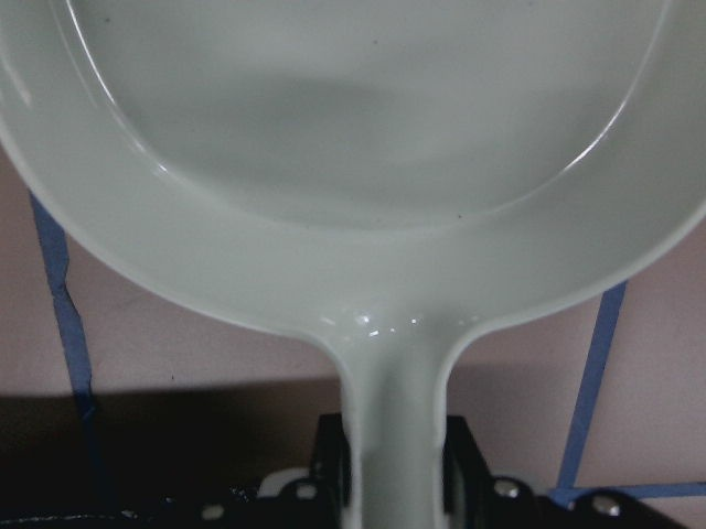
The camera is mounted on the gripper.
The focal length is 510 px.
(1) dist point (x=332, y=449) to point (x=248, y=89)? I need it in mm. Digits only.
Solution: 124
(2) From this vantage point, how far off is point (x=332, y=449)? I need it in mm. Digits only.
Solution: 136
(3) Let me know the depth of point (x=78, y=471). I need it in mm. Digits only.
Solution: 250
(4) How far away does point (x=248, y=89) sit from the point where this was shot? I need it in mm. Digits only.
Solution: 181
(5) Which one's further back, point (x=514, y=366) or point (x=287, y=486)?
Solution: point (x=514, y=366)
(6) How far are point (x=514, y=366) and point (x=78, y=471) from each other? I need it in mm. Digits only.
Solution: 217
(7) what depth is point (x=319, y=400) at
I need it in mm. Digits only.
Solution: 243
(8) In the actual world, point (x=319, y=400) is how far from point (x=93, y=345)? I need it in mm. Digits only.
Solution: 104
